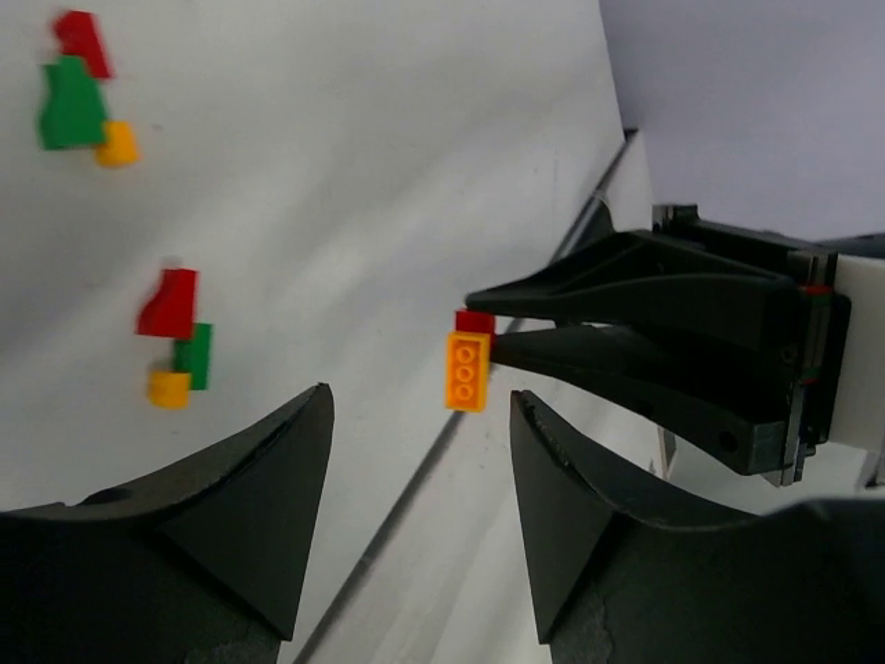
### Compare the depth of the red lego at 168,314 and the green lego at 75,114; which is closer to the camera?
The green lego

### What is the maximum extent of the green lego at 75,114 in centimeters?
3.4 cm

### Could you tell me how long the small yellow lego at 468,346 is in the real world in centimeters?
3.3 cm

